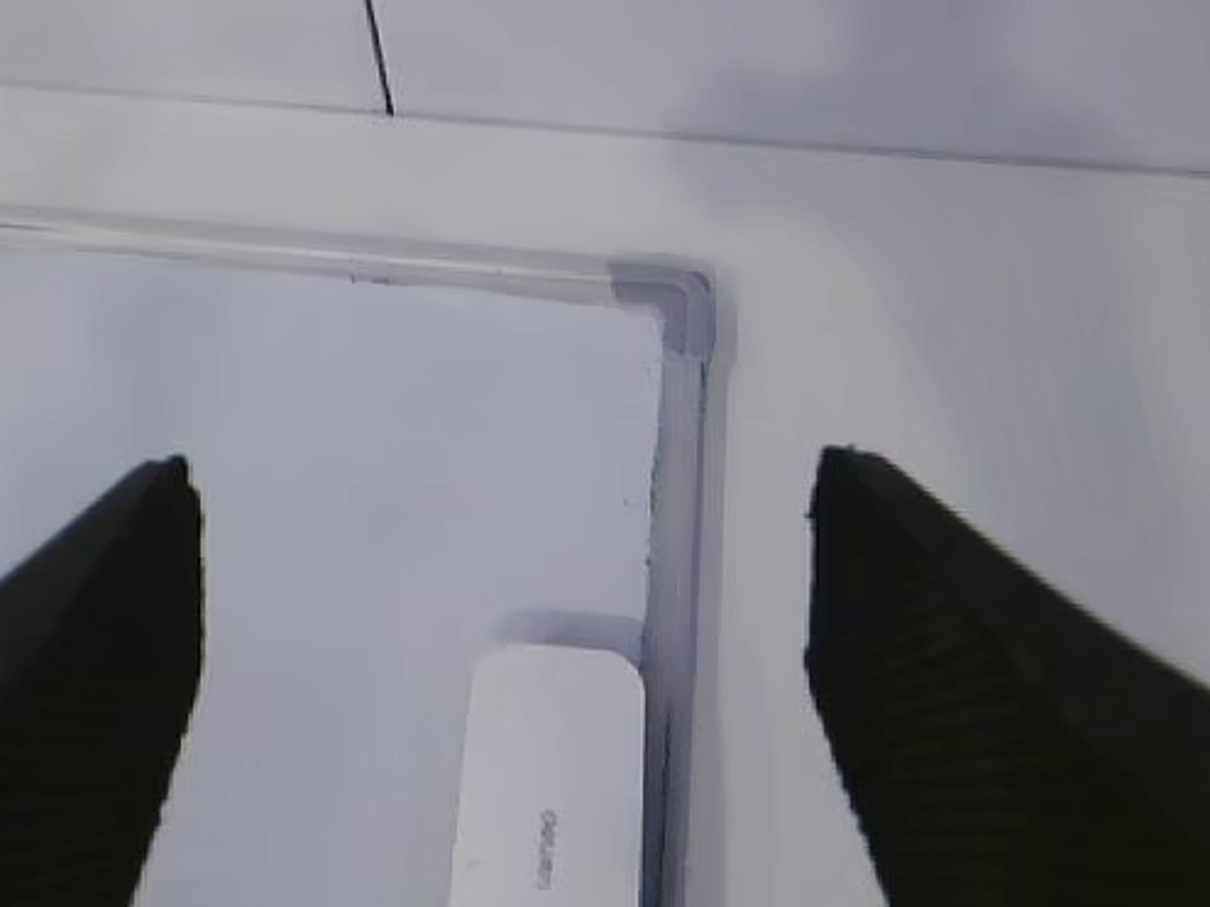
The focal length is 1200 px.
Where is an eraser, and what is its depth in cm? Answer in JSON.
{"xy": [551, 776], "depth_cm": 40.8}
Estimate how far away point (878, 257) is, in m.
0.55
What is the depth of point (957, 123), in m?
0.56
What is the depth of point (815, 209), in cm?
57.0
